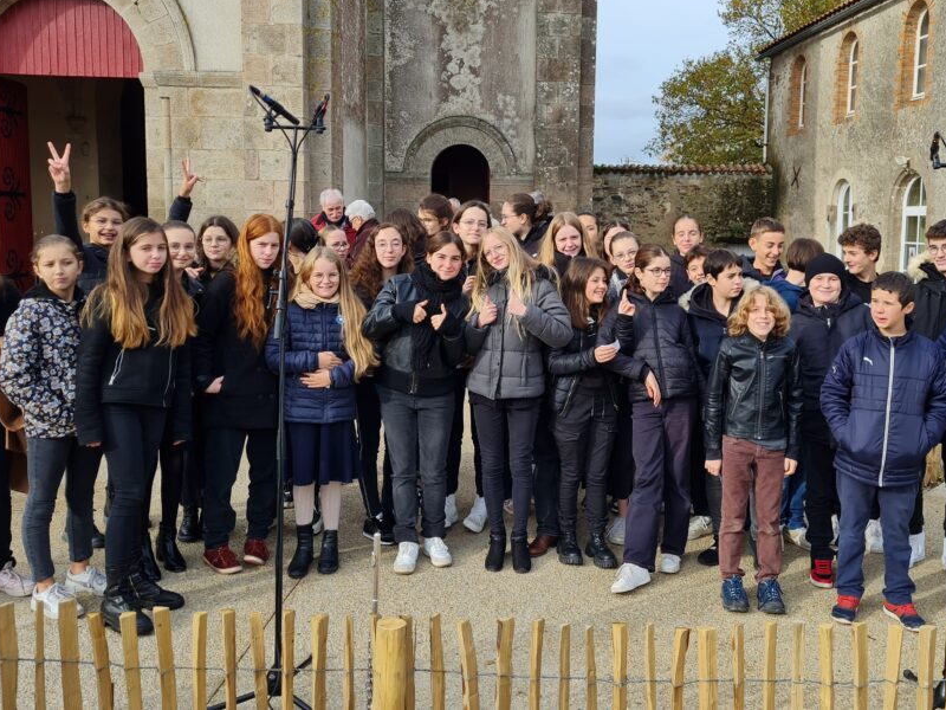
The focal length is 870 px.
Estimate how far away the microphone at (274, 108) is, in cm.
332.9
